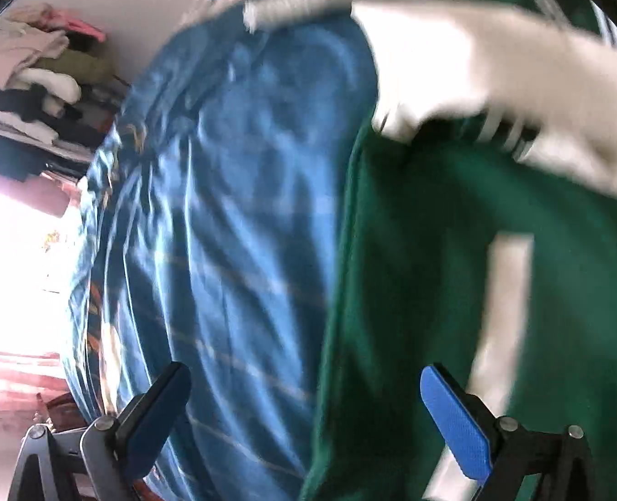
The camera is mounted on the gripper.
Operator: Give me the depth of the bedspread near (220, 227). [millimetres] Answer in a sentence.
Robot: The z-distance from the camera to the bedspread near (220, 227) is 245 mm.
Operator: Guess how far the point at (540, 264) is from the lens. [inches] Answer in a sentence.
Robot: The depth of the point at (540, 264) is 5.0 in.
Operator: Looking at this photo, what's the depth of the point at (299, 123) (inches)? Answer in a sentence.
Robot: The distance from the camera to the point at (299, 123) is 9.5 in.
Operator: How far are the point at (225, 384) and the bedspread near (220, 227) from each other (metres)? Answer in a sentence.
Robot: Going straight from the point at (225, 384) to the bedspread near (220, 227) covers 0.137 m.
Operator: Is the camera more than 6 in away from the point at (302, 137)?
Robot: Yes.
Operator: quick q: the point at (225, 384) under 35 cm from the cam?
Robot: Yes.
